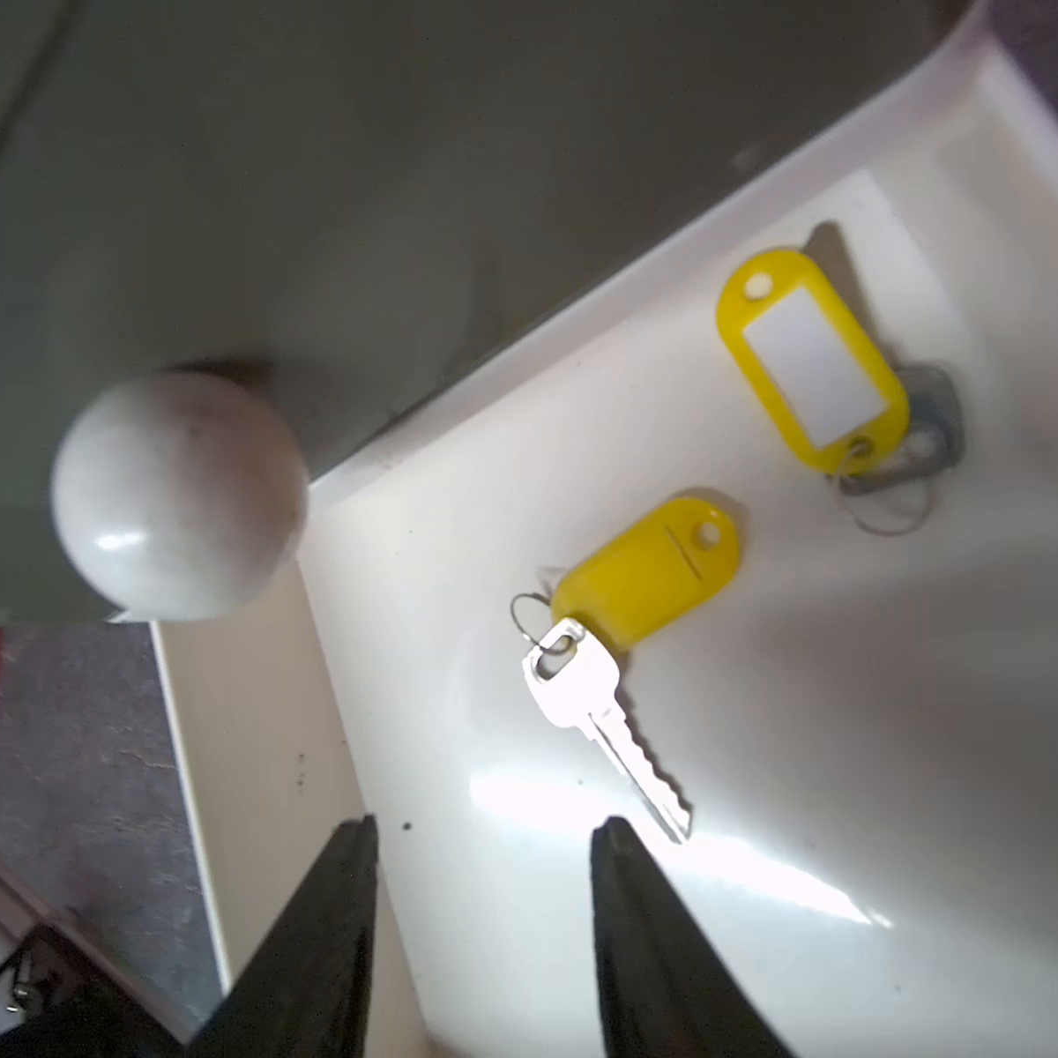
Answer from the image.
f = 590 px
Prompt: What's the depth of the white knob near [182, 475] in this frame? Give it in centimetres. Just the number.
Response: 6.5

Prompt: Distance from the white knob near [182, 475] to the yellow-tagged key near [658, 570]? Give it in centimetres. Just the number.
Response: 10.7

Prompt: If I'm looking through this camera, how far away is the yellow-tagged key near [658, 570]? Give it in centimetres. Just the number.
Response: 14.0

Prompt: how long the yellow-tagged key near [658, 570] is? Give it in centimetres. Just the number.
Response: 4.2

